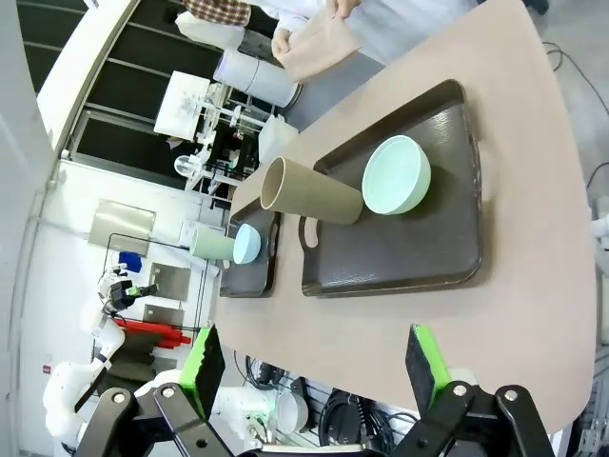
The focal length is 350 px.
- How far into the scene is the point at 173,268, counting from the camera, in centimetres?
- Approximately 397.9 cm.
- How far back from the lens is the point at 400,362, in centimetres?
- Approximately 48.4 cm.
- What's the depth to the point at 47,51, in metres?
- Approximately 3.068 m.
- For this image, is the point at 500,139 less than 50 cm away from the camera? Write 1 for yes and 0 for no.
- 1
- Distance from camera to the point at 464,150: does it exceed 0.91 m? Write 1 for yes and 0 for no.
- 0
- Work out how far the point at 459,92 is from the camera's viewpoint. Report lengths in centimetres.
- Approximately 43.3 cm.
